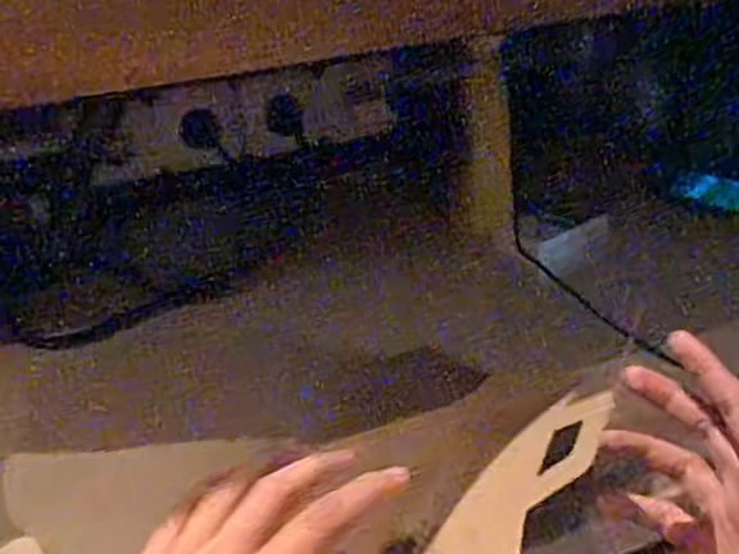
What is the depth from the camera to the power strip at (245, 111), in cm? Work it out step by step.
Edges: (93, 170), (394, 118)
Actual size across the view ≈ 27.6 cm
Size in pixels = √((394 - 93)² + (170 - 118)²) = 305 px
Focal length ≈ 760 px
Distance = focal length × actual size / size in pixels = 760 × 27.6 / 305 = 68.8 cm
